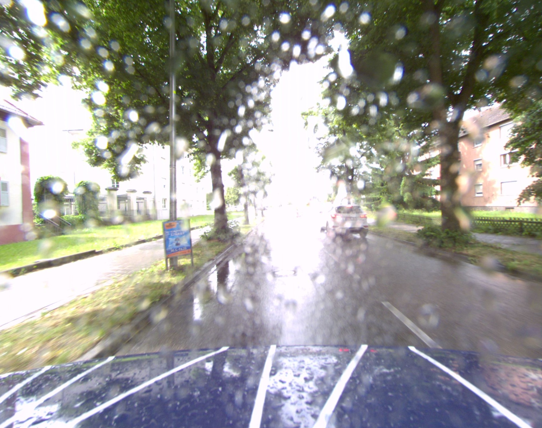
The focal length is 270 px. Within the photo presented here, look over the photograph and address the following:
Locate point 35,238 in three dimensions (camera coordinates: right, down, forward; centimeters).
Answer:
(-1450, 149, 1682)

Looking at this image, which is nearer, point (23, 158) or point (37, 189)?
point (23, 158)

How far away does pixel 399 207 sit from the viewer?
1224 inches

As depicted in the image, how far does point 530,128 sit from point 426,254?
30.4 feet

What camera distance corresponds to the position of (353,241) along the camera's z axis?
12534 mm

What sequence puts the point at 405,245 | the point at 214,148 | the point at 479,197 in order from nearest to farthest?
1. the point at 405,245
2. the point at 214,148
3. the point at 479,197

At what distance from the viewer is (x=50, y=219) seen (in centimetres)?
1804

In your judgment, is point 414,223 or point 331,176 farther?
point 331,176

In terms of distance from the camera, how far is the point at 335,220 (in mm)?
11753

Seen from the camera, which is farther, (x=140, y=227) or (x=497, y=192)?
(x=497, y=192)

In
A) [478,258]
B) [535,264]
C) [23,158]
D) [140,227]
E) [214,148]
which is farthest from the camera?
[140,227]

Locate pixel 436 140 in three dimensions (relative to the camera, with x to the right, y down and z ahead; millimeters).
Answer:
(5857, -2604, 9421)

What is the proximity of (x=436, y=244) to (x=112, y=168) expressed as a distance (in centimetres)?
1445

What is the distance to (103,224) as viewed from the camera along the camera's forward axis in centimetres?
2328

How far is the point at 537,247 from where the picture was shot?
28.5ft

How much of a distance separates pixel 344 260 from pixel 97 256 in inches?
318

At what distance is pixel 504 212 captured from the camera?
2298 cm

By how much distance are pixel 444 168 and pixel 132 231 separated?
18429 millimetres

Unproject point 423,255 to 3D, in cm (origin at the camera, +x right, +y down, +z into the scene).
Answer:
(538, 146, 944)

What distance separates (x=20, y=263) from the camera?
8.67 meters

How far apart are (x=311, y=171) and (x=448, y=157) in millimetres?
13716

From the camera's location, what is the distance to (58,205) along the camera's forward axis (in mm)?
18501

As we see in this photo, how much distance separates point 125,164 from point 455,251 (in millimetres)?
14307
